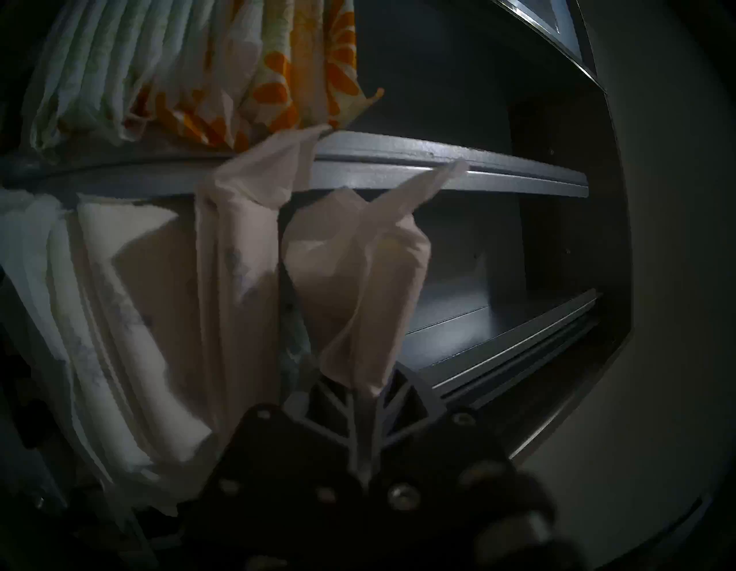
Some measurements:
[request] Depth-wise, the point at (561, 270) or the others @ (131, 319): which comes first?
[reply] the others @ (131, 319)
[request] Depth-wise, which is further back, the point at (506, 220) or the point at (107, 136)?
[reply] the point at (506, 220)
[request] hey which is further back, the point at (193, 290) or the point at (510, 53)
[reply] the point at (510, 53)
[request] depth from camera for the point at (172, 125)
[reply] 3.0 in
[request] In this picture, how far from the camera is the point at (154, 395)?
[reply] 2.7 in
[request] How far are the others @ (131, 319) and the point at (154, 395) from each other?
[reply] 0.8 in
